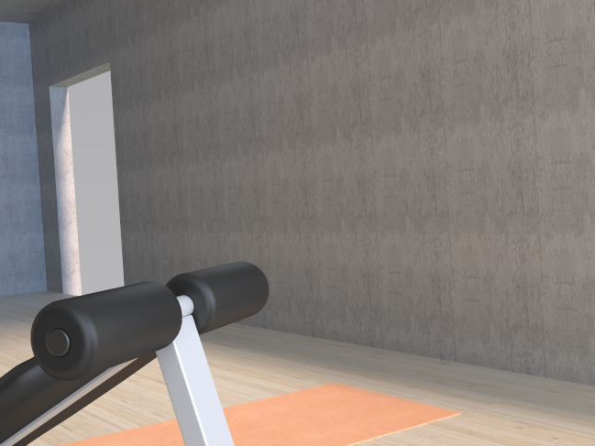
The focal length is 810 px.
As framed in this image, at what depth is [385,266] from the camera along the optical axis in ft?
14.0

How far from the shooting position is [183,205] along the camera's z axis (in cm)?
593

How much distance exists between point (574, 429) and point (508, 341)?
907 mm

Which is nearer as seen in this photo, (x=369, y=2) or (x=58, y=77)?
(x=369, y=2)

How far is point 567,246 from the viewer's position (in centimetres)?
342

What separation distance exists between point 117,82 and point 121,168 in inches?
27.7

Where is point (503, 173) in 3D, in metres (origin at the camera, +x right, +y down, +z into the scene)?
(0.91, -0.22, 3.64)

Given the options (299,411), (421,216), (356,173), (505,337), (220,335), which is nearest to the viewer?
(299,411)

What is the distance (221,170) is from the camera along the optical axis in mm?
5491

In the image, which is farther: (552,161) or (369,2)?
(369,2)

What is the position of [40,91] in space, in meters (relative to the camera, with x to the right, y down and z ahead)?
(-2.59, -1.33, 8.10)

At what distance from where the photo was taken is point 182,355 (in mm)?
970

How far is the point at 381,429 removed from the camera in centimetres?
286

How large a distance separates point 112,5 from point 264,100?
234 cm

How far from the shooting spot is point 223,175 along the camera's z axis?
5476 mm

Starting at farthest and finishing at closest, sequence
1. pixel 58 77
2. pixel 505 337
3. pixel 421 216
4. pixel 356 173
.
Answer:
1. pixel 58 77
2. pixel 356 173
3. pixel 421 216
4. pixel 505 337

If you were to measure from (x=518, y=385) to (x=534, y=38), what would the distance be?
1453mm

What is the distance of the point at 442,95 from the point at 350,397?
4.93 feet

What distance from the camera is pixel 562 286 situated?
3.44 metres

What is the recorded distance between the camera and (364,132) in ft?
14.2

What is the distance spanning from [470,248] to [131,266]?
3620 mm

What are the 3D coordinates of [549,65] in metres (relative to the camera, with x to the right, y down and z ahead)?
(1.04, -0.65, 3.43)
